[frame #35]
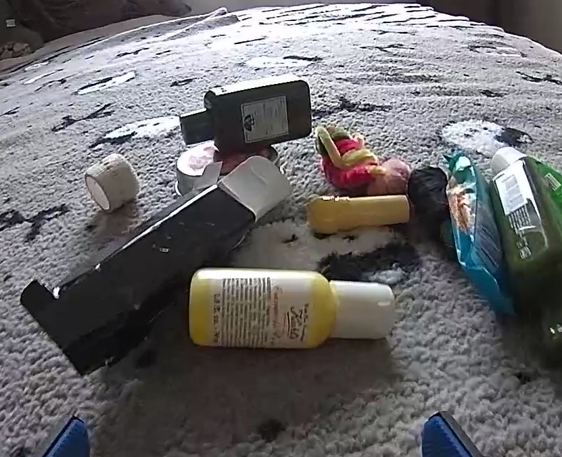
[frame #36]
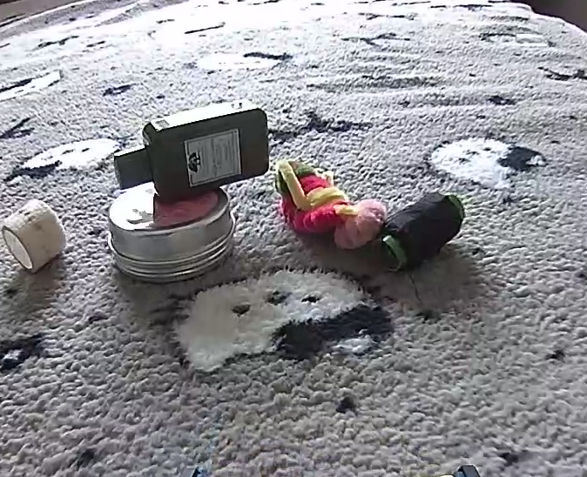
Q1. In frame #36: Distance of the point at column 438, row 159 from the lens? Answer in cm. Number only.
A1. 36.6

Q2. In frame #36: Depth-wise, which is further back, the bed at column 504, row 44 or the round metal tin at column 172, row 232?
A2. bed

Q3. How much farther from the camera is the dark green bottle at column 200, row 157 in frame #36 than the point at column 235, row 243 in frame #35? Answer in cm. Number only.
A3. 9.5

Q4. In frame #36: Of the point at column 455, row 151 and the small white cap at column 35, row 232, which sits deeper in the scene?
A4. point at column 455, row 151

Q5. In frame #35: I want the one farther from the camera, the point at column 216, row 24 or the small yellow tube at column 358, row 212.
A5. point at column 216, row 24

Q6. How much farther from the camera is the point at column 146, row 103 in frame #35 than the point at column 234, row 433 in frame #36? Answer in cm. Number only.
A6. 26.4

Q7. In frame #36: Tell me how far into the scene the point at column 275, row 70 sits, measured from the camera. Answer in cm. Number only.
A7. 52.1

